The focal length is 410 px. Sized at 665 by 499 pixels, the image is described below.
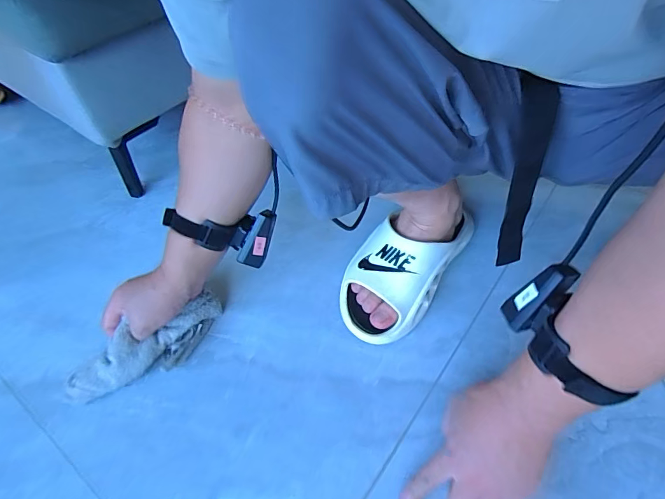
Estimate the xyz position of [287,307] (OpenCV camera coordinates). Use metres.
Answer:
(-0.063, 0.084, 0.588)

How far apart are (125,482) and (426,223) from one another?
0.456m

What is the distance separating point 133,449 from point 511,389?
41.6cm

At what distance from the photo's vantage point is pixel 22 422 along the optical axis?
0.504 meters

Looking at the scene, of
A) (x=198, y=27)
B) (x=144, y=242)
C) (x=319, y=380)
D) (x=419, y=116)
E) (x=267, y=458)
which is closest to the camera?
(x=419, y=116)

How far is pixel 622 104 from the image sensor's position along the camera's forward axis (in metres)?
0.345

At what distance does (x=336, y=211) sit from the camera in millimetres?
315

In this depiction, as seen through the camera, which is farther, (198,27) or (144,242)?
(144,242)

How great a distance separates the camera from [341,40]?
8.89 inches

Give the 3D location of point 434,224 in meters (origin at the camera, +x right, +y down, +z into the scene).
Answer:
(0.136, -0.032, 0.527)

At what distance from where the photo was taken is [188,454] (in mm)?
462

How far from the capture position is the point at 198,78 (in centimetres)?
40.7

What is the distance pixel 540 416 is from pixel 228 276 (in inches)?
17.44

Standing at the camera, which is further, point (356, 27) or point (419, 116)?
point (419, 116)

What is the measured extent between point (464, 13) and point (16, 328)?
703mm

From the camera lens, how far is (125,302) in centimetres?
50.7

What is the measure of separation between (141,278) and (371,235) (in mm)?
307

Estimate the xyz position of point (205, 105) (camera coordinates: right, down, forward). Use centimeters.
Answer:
(-12.6, -14.4, 41.4)

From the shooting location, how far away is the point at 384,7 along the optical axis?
0.224 metres

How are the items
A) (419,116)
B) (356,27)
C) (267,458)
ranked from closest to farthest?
1. (356,27)
2. (419,116)
3. (267,458)

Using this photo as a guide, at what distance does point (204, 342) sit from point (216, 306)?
0.164 feet

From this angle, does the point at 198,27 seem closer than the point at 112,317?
Yes

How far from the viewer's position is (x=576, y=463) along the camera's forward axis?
0.418m
